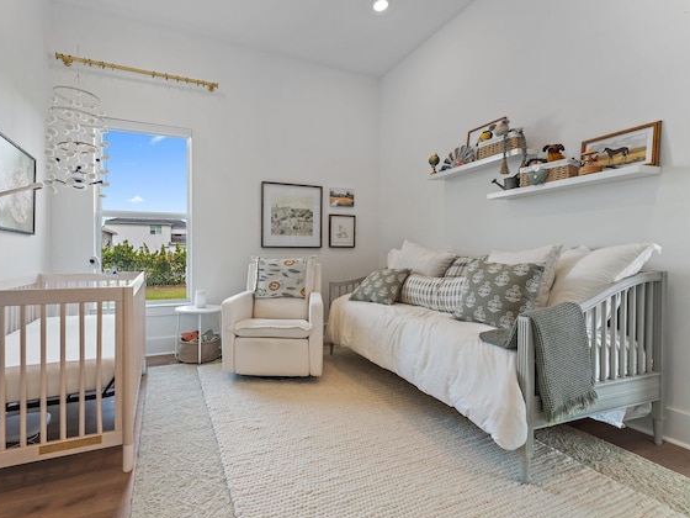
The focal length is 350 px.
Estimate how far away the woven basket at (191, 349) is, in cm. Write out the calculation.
Endpoints: (175, 354), (221, 350)
Physical size ~ 39.6 cm
Size in pixels = sqrt((221 - 175)**2 + (354 - 350)**2) = 46 px
Depth = focal length * physical size / size in pixels = 350 * 39.6 / 46 = 301.3 cm
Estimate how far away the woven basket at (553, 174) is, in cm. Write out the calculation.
Endpoints: (518, 177), (578, 166)
Physical size ~ 37.2 cm
Size in pixels = sqrt((578 - 518)**2 + (177 - 166)**2) = 61 px
Depth = focal length * physical size / size in pixels = 350 * 37.2 / 61 = 213.4 cm
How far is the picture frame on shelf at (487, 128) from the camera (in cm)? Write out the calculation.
Endpoints: (465, 140), (508, 118)
Physical size ~ 39.2 cm
Size in pixels = sqrt((508 - 465)**2 + (140 - 118)**2) = 48 px
Depth = focal length * physical size / size in pixels = 350 * 39.2 / 48 = 285.8 cm
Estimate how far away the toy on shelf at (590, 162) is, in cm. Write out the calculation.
Endpoints: (590, 149), (590, 174)
Physical size ~ 13.9 cm
Size in pixels = 174 - 149 = 25 px
Depth = focal length * physical size / size in pixels = 350 * 13.9 / 25 = 194.6 cm
